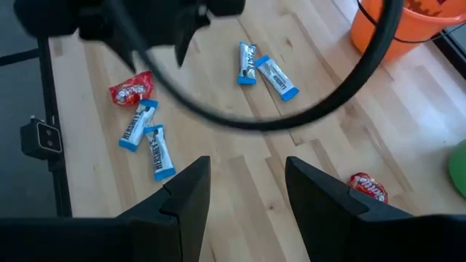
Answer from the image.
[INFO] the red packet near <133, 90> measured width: 4.4 centimeters
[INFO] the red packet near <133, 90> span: 7.3 centimeters
